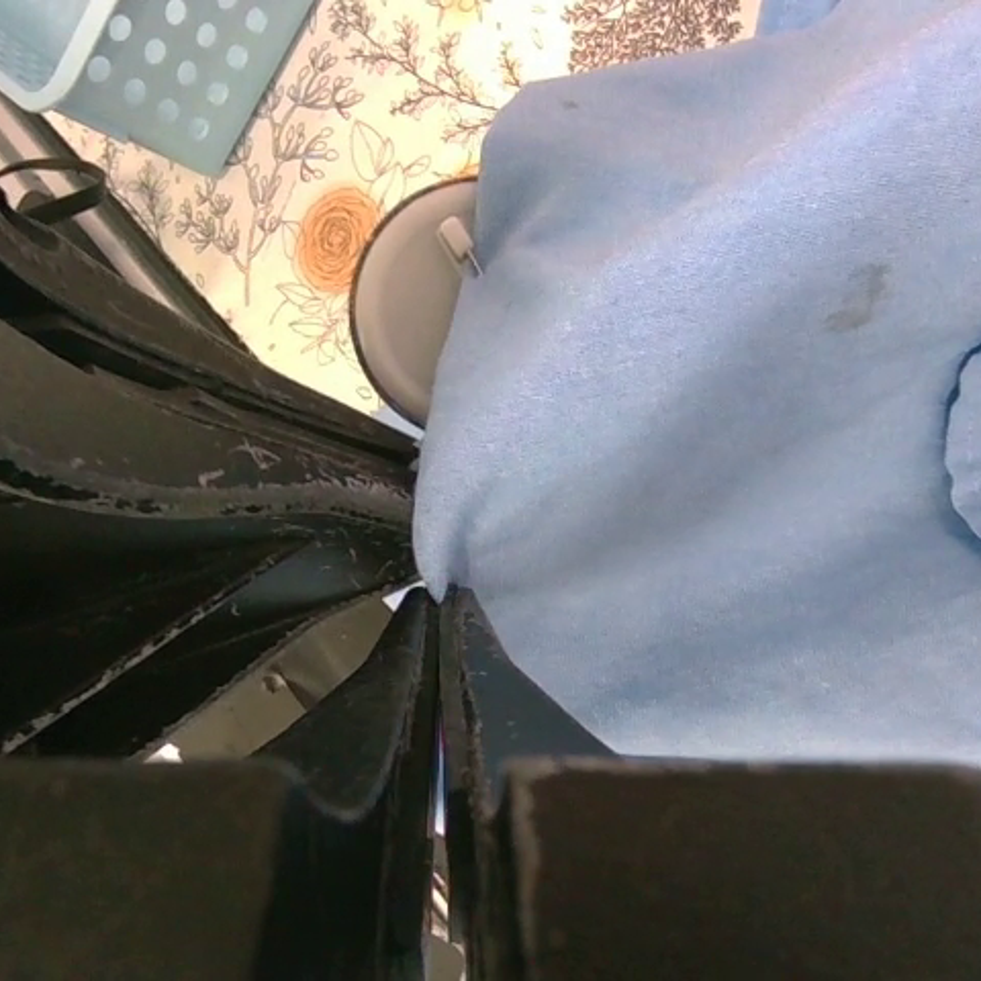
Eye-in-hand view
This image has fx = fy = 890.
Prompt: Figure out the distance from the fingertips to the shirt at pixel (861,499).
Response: ~8.8cm

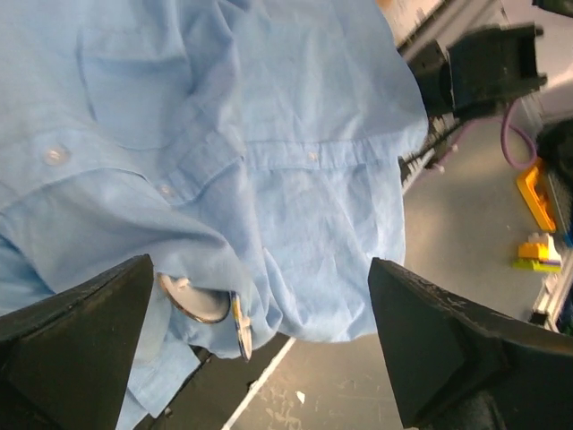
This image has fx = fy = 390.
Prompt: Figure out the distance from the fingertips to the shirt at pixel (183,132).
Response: ~16.7cm

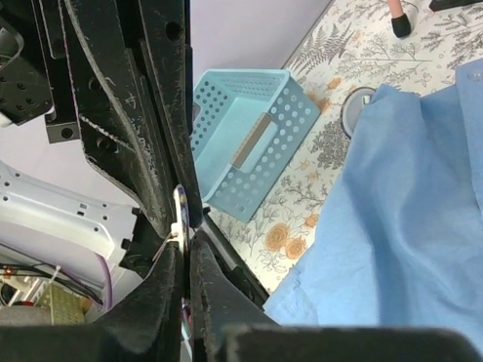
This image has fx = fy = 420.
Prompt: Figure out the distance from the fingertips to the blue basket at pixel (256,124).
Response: ~42.3cm

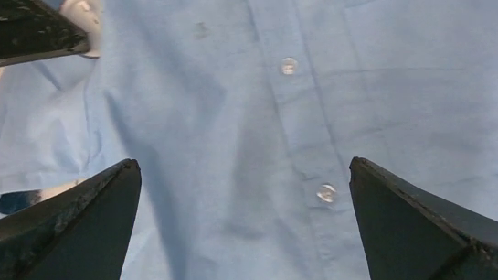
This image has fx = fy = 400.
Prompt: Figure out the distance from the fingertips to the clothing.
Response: ~16.7cm

